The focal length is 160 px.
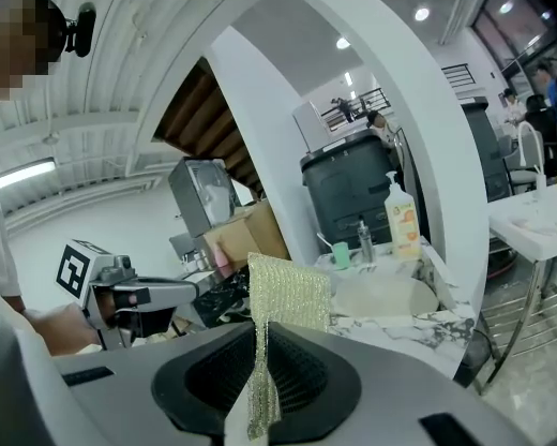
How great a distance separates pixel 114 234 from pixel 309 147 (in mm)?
3452

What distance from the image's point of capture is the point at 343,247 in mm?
639

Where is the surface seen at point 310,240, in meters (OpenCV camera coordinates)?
(0.249, 0.137, 1.261)

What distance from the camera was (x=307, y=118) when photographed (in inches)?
74.11

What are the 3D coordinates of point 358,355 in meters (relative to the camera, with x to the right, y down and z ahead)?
(0.039, 0.060, 0.058)

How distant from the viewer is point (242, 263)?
0.993 m

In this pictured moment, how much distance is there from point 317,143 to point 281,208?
1.317 m

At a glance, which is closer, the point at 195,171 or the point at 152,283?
the point at 152,283

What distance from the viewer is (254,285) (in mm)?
112

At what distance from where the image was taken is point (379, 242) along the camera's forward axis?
35.58 inches

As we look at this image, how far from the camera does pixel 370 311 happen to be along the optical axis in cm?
48.2

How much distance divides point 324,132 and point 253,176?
1.520 metres

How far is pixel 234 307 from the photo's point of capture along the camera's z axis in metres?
0.775

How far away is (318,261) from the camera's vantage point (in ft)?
2.363

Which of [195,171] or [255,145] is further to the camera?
[195,171]

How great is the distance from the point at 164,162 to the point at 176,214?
111.7 cm

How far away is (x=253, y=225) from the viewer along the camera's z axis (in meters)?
0.991

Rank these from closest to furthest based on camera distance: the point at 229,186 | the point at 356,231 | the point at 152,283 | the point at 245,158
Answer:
the point at 152,283, the point at 356,231, the point at 229,186, the point at 245,158

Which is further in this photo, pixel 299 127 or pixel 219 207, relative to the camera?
pixel 299 127

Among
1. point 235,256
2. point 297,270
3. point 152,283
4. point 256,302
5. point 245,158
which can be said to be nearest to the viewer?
point 256,302

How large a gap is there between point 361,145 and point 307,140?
4.157 feet

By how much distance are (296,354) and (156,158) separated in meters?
3.255

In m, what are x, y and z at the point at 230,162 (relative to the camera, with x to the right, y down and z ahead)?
(-0.780, -1.026, 2.591)
